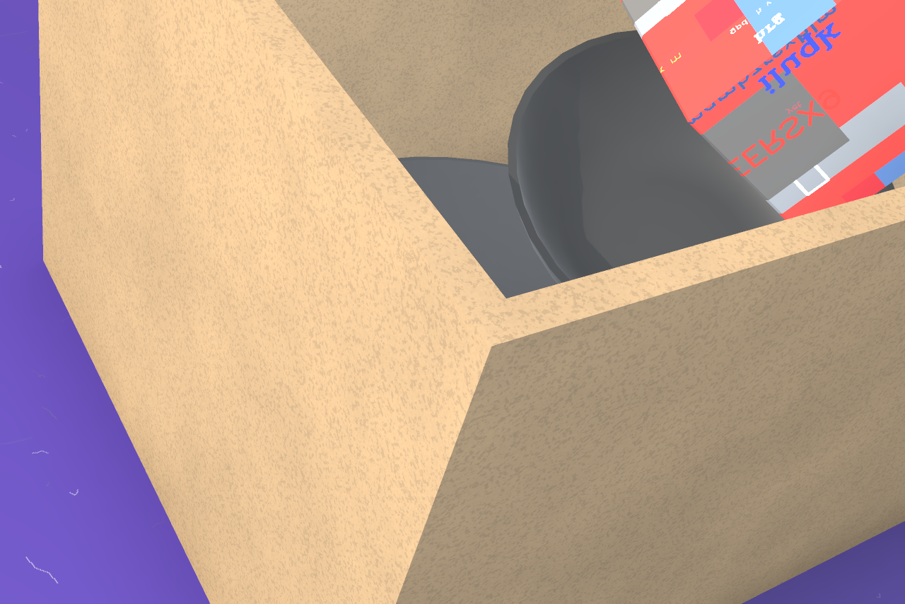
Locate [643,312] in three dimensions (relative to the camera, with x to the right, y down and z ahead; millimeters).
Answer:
(38, 2, 235)

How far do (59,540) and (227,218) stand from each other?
0.17 m

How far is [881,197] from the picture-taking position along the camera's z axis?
0.28 meters

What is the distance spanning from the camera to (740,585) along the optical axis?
1.431 ft

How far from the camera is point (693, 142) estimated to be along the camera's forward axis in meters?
0.46

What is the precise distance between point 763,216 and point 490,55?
0.16 meters

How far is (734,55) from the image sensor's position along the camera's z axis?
0.32 metres

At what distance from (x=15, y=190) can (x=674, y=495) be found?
1.122 ft

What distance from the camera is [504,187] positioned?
51.7 cm

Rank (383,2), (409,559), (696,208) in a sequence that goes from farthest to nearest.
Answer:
1. (383,2)
2. (696,208)
3. (409,559)

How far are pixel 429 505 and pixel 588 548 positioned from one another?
8.5 cm

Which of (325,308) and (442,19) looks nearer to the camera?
(325,308)

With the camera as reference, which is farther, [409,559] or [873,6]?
[873,6]

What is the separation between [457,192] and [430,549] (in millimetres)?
269

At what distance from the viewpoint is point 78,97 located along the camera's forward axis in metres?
0.40

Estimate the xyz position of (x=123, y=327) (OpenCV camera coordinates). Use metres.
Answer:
(-0.117, 0.009, 0.418)

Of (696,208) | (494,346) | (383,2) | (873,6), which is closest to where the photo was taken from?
(494,346)

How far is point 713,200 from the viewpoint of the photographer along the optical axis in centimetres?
45.0

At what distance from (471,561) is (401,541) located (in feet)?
0.08

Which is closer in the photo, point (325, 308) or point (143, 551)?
point (325, 308)

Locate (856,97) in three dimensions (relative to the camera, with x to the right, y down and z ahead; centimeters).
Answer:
(11.1, -5.6, 32.4)

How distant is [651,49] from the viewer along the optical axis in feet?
1.13

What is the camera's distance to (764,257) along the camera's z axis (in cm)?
25.0
